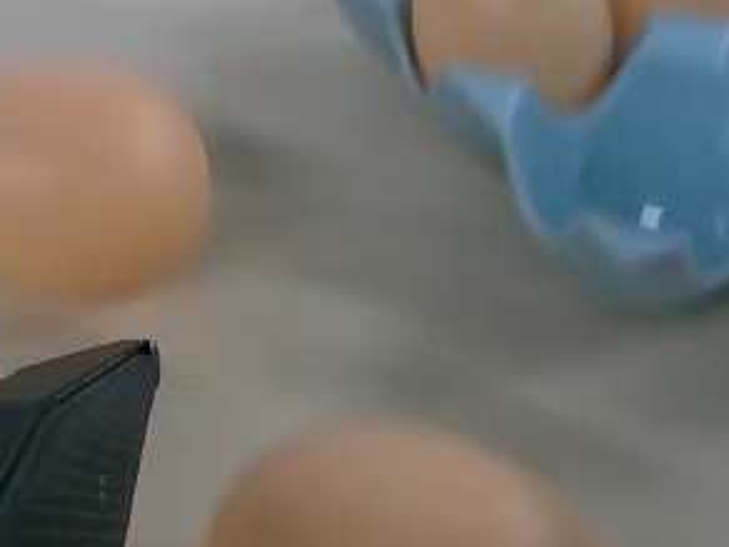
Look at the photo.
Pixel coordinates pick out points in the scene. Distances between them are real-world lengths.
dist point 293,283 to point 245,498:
7.7 centimetres.
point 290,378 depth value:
16.6 centimetres.
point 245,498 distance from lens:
11.2 centimetres.
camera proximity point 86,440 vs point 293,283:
Point 86,440.
